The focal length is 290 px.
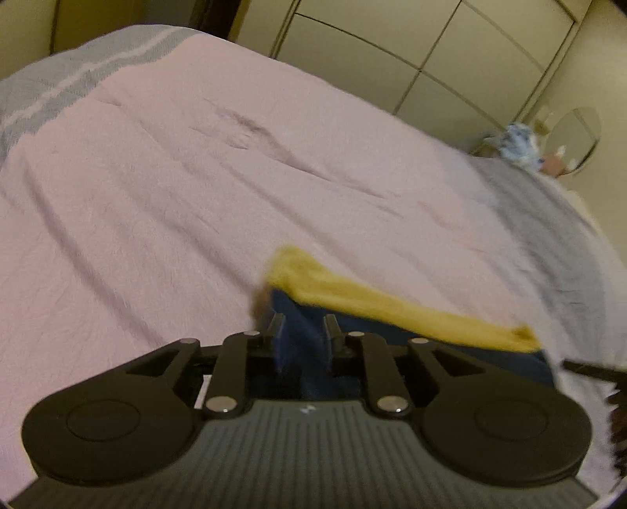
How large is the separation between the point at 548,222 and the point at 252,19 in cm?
185.1

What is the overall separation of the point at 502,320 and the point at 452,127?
1830mm

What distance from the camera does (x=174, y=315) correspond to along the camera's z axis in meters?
0.217

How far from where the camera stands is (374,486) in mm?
38

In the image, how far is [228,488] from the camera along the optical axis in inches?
1.46

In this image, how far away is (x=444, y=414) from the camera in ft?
0.178

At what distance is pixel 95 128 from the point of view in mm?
304

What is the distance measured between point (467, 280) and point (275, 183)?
326mm

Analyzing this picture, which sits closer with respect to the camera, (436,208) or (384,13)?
(436,208)

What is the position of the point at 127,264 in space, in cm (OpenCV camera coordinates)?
(-16.7, 0.6, 22.6)

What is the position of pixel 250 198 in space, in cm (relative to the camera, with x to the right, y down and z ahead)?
(-7.2, -7.1, 33.6)

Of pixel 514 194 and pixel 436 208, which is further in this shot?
pixel 514 194

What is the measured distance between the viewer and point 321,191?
39.5 cm

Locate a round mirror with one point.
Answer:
(580, 133)

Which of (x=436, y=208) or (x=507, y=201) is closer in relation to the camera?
(x=436, y=208)

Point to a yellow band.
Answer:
(392, 302)

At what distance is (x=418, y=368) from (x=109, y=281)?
0.244 meters

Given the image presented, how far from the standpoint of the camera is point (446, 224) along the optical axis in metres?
0.496

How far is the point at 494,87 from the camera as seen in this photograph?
4.818ft
